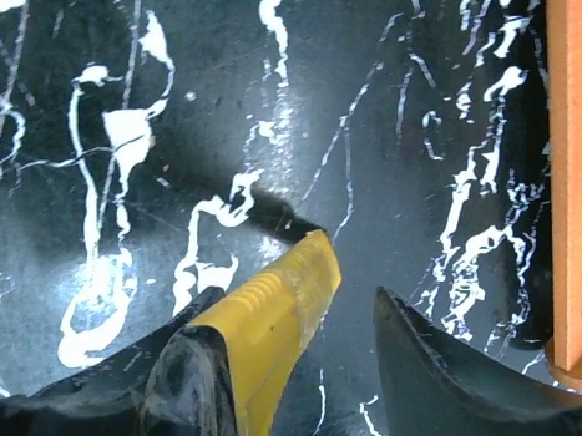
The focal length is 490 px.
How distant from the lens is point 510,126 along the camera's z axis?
22.0 cm

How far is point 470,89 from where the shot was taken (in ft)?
0.667

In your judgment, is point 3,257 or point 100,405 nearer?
point 100,405

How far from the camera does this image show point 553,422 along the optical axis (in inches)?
1.65

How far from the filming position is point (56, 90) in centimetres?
14.2

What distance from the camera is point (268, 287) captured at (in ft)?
0.432

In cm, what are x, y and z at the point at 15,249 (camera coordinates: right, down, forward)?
(-8.5, 1.0, 15.3)

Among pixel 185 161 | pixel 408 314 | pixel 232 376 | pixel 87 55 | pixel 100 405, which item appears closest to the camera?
pixel 100 405

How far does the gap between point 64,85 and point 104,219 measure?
0.140 ft

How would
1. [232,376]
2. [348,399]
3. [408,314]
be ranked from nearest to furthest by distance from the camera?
[232,376] < [408,314] < [348,399]

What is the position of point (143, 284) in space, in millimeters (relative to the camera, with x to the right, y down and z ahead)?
(-52, 24, 174)

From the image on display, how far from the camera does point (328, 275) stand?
18.8 centimetres

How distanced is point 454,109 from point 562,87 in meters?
0.043

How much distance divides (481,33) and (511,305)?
15.3cm

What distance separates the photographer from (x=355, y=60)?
0.582ft

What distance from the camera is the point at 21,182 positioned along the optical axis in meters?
0.147

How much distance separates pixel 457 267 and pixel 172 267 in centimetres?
14.1

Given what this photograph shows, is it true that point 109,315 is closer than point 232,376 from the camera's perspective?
No

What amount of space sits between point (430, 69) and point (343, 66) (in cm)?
3.9

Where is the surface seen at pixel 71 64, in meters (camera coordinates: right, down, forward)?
(-0.062, -0.043, 0.141)

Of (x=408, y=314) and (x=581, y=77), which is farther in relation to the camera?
(x=581, y=77)

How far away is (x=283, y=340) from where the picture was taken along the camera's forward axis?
0.124 m

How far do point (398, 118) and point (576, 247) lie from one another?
11.8cm
